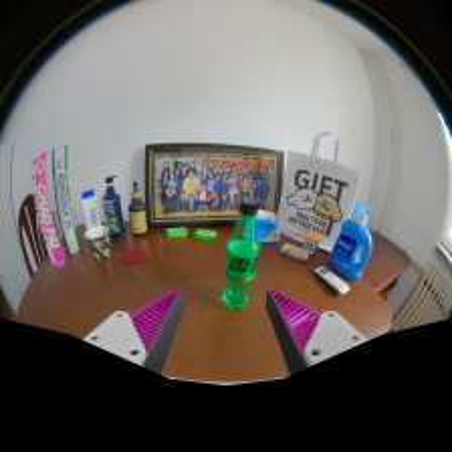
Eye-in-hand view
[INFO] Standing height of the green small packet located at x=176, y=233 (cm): 2.4
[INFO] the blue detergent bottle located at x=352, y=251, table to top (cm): 21.9
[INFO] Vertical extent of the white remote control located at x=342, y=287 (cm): 2.4
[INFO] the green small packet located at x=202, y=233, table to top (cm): 2.4
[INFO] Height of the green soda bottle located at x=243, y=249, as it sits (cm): 23.9
